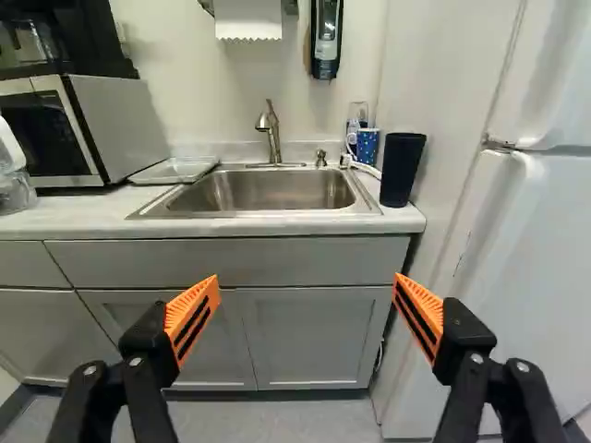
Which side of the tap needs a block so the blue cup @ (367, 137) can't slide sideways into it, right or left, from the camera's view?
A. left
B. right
B
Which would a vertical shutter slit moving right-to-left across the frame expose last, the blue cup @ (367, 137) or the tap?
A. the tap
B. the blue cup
A
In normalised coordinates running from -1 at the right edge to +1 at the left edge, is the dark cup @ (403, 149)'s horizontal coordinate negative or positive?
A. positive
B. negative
B
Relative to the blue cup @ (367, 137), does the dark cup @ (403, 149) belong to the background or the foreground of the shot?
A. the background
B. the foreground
B
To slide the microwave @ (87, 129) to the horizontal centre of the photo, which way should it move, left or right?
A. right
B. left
A
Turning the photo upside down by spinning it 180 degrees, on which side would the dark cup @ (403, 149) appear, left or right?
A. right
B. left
B
